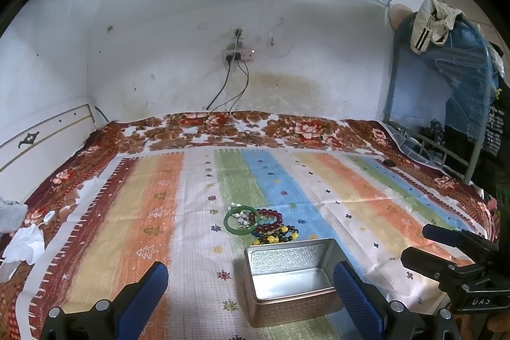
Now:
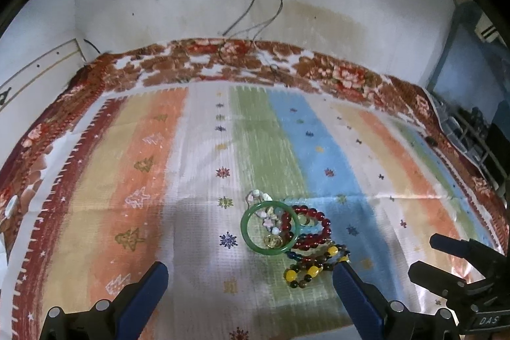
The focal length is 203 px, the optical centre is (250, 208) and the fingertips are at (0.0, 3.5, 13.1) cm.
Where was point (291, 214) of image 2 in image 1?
[255, 214]
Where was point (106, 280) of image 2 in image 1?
[136, 249]
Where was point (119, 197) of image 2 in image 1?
[144, 213]
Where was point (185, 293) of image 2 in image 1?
[189, 253]
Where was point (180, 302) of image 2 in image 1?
[185, 257]
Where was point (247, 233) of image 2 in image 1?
[228, 225]
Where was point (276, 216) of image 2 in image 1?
[245, 215]
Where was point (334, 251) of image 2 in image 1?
[285, 228]
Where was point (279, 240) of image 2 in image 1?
[248, 227]
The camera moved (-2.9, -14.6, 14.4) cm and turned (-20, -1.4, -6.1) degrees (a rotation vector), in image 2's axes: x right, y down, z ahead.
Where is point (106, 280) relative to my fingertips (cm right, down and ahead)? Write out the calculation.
Match in image 1: (136, 249)
Lens distortion: too large to triangulate
Depth ≈ 18.6 cm
Right of the camera ≈ -17.3 cm
Down from the camera ≈ 8.6 cm
From the fingertips = (right, down, depth) − fingertips = (-17.3, 8.6, 18.6) − (0.0, 3.5, 13.1) = (-17.3, 5.1, 5.5) cm
Is that point where the fingertips would close? no
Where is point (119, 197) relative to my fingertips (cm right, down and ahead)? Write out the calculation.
Match in image 1: (144, 213)
Lens distortion: large, but it mostly cancels out here
Without the rotation = (144, 213) rotated by (20, 1.4, 6.1) degrees = (148, 128)
Parallax in y = 128 − 197 = -69 px
Pixels from centre = 128 − 208 = -80 px
Depth = (focal length × move down − pixels from centre × move ahead) ÷ parallax = (203 × (-14.6) − (-80) × 14.4) ÷ (-69) = (-2963.8 − (-1152)) ÷ (-69) = -1811.8 ÷ (-69) = 26.3 cm
Right of the camera ≈ -20.1 cm
Down from the camera ≈ -1.6 cm
From the fingertips = (right, down, depth) − fingertips = (-20.1, -1.6, 26.3) − (0.0, 3.5, 13.1) = (-20.1, -5.1, 13.2) cm
Is that point where the fingertips would close? no
